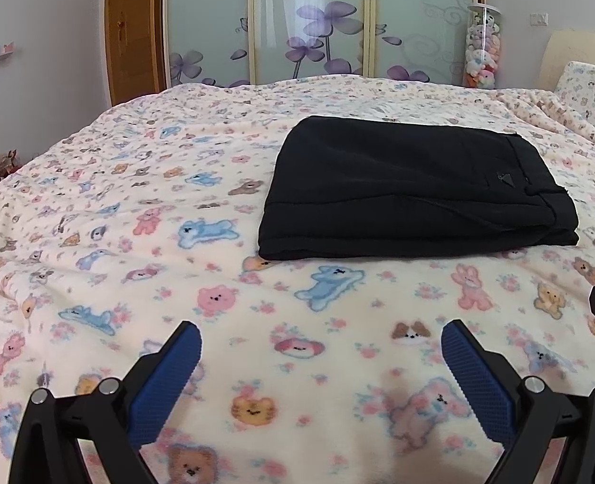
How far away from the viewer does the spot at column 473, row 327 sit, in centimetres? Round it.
It's 15 cm away.
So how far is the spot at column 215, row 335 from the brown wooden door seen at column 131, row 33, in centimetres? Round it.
I'd say 327 cm.
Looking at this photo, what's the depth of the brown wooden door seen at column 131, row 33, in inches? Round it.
79 in.
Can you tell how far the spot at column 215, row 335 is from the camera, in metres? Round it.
It's roughly 0.16 m from the lens.
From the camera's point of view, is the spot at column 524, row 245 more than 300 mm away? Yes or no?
No.
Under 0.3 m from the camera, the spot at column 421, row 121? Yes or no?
No.
